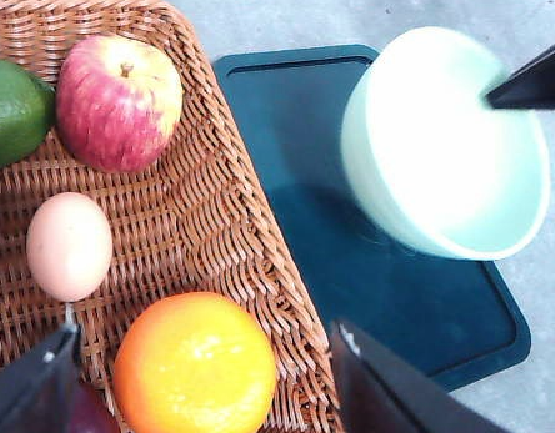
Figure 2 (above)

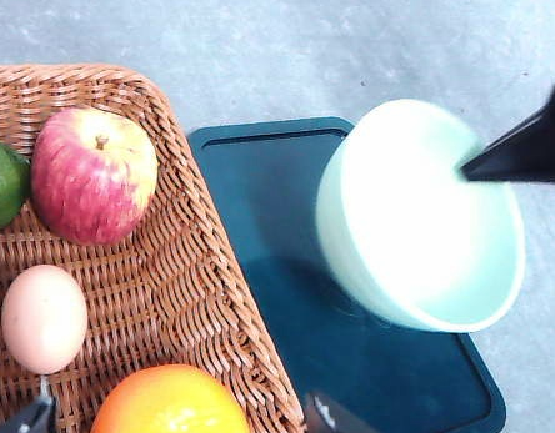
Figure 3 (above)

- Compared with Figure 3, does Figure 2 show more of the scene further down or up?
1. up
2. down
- 2
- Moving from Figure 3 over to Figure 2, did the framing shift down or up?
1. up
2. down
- 2
